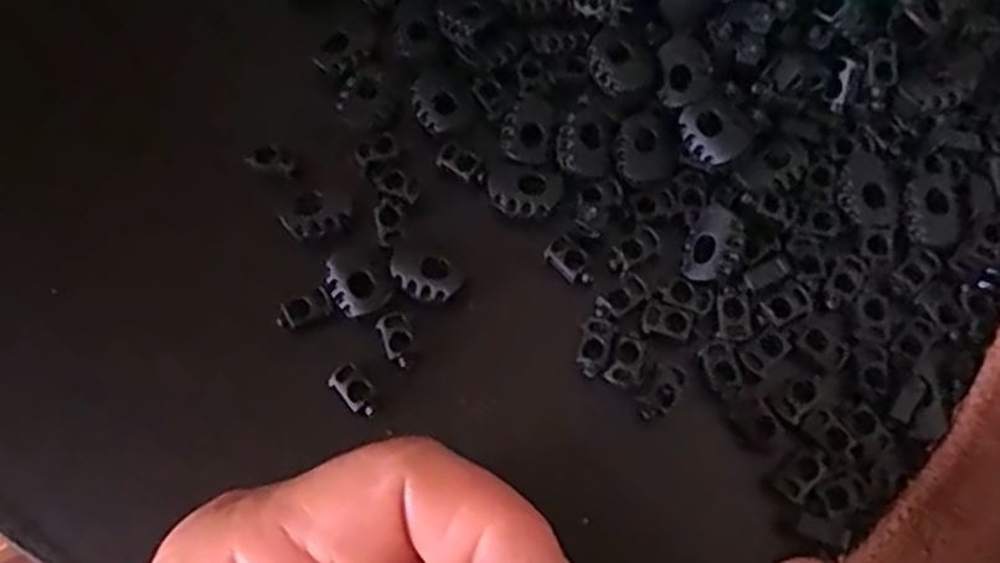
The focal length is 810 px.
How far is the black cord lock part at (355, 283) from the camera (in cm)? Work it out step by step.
Edges: (332, 254), (379, 310)
Real size ≈ 2.0 cm
Size in pixels = sqrt((379 - 332)^2 + (310 - 254)^2) = 73 px
Distance = focal length * real size / size in pixels = 810 * 2.0 / 73 = 22.2 cm
